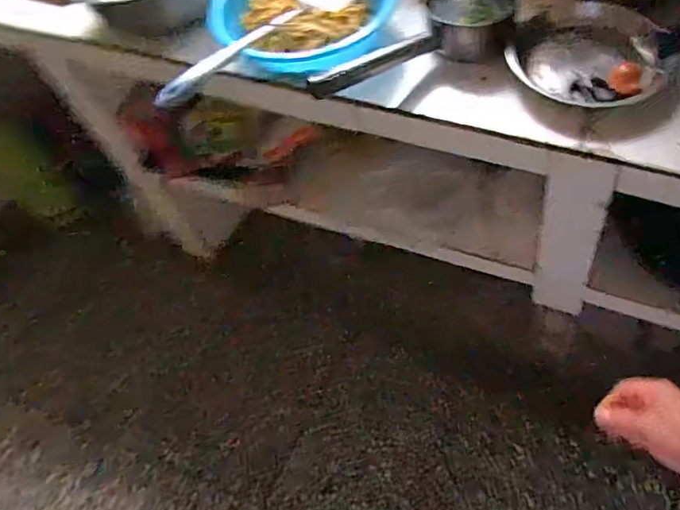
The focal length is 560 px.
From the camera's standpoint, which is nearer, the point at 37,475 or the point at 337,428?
the point at 337,428

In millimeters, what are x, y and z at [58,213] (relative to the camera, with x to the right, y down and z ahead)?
(-763, -132, 1805)

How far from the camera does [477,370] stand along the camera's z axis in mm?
1298

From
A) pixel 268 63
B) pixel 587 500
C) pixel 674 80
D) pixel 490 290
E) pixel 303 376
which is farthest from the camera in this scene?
pixel 303 376

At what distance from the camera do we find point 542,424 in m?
1.202

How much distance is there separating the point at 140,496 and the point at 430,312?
0.731 m

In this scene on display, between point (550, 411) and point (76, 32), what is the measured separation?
1.166 m

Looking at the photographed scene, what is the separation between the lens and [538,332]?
1.219 metres

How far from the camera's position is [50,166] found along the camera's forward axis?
1.743 meters

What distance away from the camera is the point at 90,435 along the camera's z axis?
4.887 ft

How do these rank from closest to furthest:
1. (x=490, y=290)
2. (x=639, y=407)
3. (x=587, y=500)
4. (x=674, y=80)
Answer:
(x=639, y=407) < (x=674, y=80) < (x=587, y=500) < (x=490, y=290)

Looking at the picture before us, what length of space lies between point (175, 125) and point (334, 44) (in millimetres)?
555

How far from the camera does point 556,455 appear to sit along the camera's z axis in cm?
117.3

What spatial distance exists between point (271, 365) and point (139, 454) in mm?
324

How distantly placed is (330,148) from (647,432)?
928mm

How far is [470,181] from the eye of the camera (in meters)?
1.027

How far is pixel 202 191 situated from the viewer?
138.9 centimetres

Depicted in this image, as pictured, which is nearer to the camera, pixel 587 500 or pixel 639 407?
pixel 639 407

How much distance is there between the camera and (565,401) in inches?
46.37

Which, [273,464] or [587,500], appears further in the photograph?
[273,464]

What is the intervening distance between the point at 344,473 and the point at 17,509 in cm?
71.0

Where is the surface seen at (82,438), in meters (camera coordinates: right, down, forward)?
(-0.558, 0.407, 1.501)

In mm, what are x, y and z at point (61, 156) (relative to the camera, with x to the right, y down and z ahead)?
(-731, -283, 1728)
